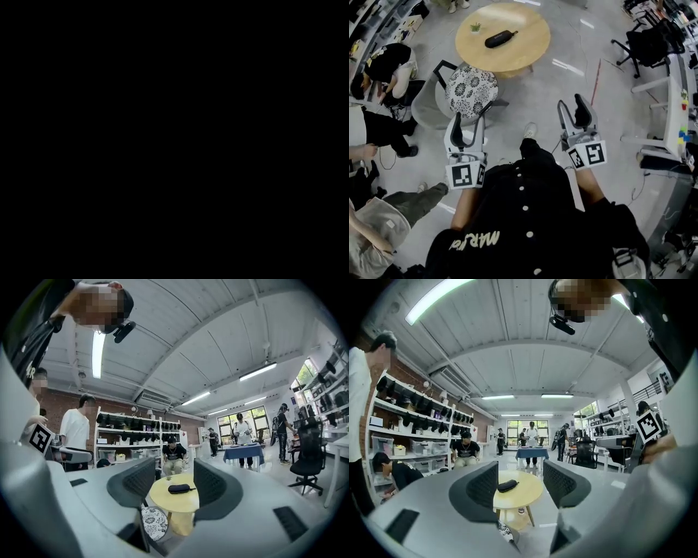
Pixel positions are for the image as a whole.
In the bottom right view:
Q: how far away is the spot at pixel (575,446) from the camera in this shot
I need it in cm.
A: 297.7cm.
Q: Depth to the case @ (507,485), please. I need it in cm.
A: 52.2cm.
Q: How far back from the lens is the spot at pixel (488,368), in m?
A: 2.032m.
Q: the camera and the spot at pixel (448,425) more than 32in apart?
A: Yes.
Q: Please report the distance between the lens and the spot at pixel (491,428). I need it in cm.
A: 575.1cm.
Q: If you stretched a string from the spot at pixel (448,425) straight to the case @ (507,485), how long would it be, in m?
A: 2.527m.
